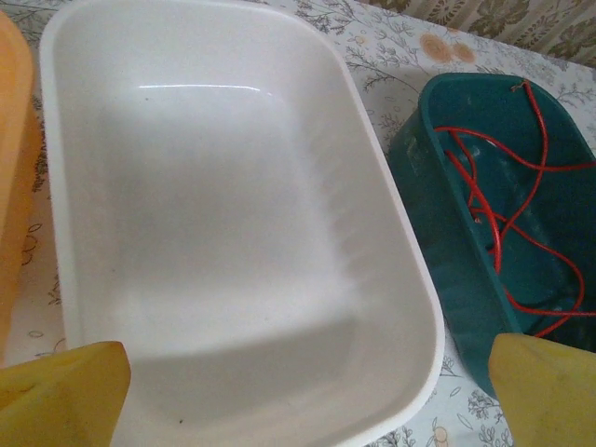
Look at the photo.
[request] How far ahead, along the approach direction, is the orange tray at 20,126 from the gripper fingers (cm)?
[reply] 7.9
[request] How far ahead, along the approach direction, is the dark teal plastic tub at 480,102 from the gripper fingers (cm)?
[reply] 25.3
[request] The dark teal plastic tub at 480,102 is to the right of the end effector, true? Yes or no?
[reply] Yes.
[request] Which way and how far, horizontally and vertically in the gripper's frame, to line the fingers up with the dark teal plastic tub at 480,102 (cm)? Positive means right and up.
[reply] [15.1, 3.1]
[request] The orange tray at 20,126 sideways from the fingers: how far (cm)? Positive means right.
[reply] -11.7
